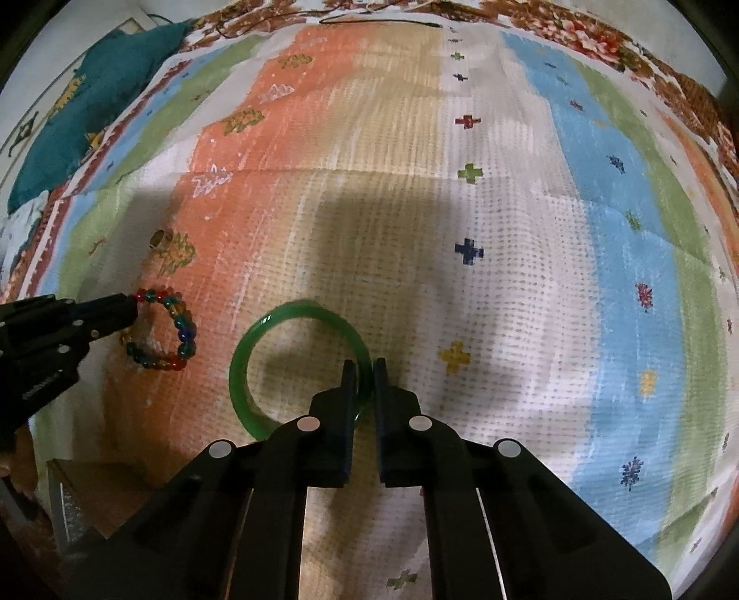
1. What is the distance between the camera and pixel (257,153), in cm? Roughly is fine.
19cm
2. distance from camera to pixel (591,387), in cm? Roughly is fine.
11cm
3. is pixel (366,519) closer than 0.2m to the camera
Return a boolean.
true
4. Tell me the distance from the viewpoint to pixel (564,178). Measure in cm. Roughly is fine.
15cm
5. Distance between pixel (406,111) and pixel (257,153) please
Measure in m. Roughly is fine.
0.12m
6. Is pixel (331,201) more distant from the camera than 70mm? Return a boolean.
true
